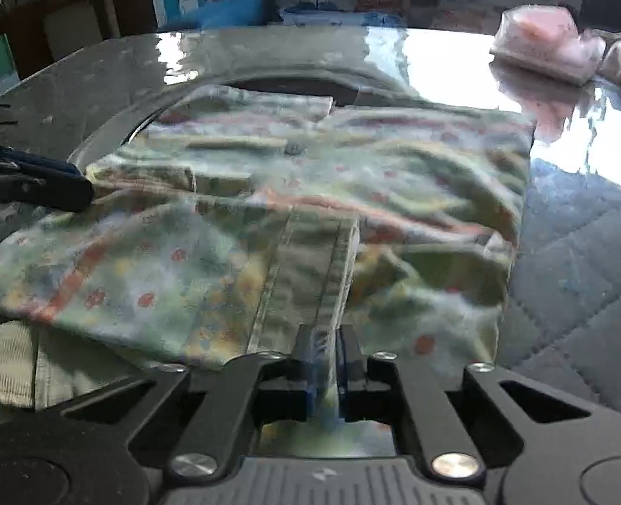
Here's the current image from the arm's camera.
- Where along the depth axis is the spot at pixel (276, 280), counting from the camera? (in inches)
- Approximately 8.0 in.
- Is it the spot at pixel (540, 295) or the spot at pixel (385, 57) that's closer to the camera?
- The spot at pixel (540, 295).
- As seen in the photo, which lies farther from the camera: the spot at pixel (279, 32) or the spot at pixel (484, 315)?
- The spot at pixel (279, 32).
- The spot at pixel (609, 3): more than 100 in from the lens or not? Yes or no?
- No.
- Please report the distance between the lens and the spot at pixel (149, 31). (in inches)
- Approximately 102.0 in.
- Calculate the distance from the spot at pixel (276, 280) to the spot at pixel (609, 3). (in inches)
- Approximately 77.3 in.
